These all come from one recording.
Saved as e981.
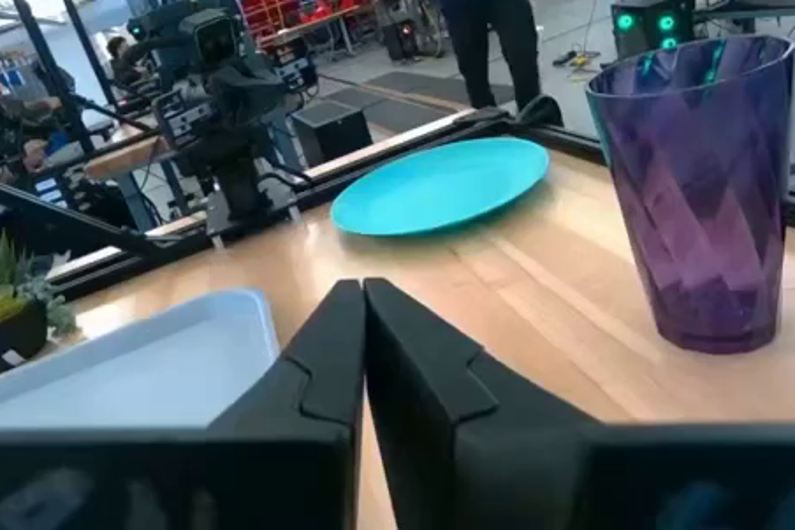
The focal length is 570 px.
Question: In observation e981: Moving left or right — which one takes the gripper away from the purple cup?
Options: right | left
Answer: left

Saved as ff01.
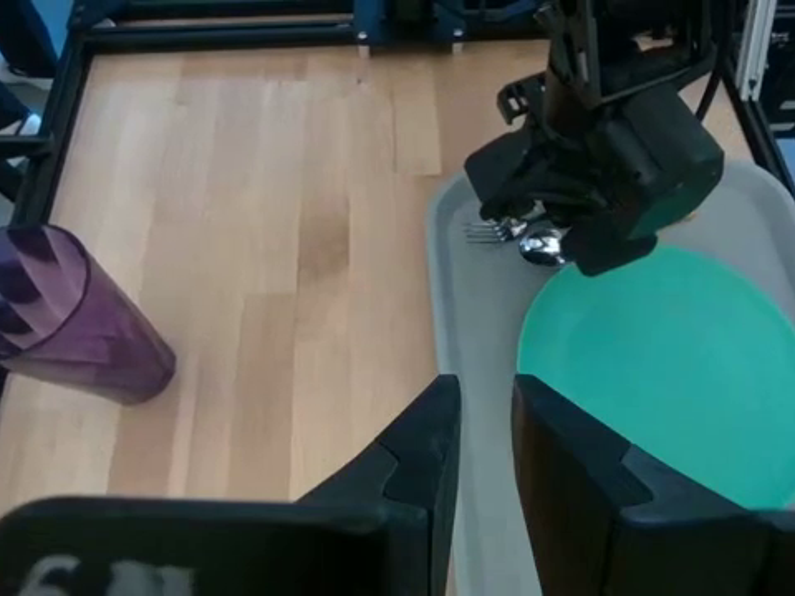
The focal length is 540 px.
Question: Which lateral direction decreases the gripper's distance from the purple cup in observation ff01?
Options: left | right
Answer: left

